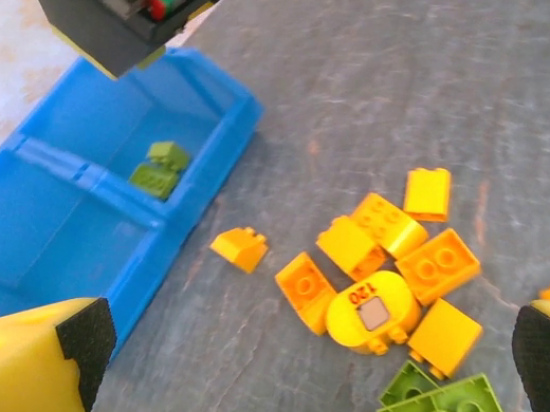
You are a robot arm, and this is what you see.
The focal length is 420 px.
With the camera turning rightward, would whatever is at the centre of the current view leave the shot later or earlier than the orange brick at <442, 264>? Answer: Earlier
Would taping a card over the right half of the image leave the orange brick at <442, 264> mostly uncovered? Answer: No
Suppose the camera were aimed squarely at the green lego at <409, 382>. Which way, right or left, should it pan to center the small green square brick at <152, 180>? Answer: Left
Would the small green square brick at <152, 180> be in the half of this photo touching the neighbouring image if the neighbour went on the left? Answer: Yes
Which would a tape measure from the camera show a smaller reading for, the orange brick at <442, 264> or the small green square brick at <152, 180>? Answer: The orange brick
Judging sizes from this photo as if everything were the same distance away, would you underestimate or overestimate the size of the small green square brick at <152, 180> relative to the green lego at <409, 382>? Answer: Underestimate
